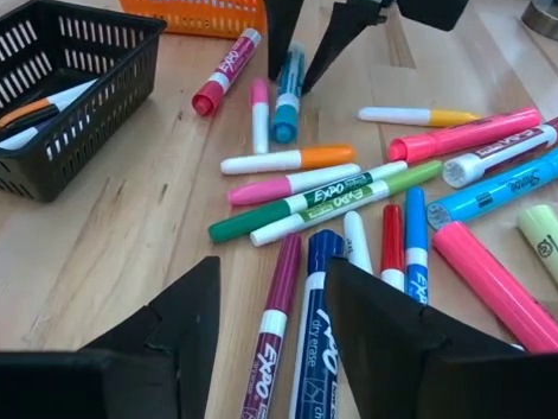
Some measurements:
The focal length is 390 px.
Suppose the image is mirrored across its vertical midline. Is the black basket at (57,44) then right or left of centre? Right.
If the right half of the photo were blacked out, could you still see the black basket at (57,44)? Yes.
